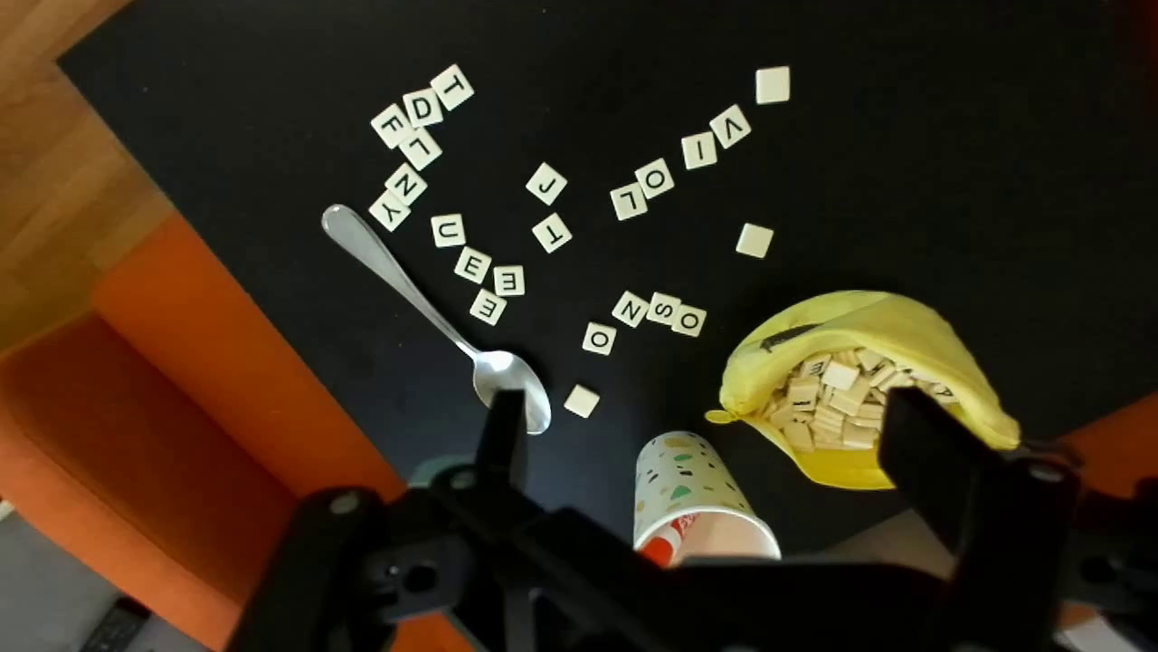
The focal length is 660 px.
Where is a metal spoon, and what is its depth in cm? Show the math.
Location: (398, 275)
Opposite edges: (321, 221), (549, 422)
Span in pixels = sqrt((549 - 321)^2 + (422 - 221)^2) = 304 px
True span: about 19.5 cm
Depth = focal length * true span / span in pixels = 660 * 19.5 / 304 = 42.3 cm
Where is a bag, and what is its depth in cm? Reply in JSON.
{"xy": [890, 331], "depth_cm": 39.8}
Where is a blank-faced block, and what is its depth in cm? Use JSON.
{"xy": [583, 401], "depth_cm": 46.1}
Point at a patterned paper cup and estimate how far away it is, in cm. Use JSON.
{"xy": [687, 485], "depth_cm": 39.8}
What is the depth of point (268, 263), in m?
0.424
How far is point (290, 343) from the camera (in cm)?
44.5
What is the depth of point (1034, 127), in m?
0.403
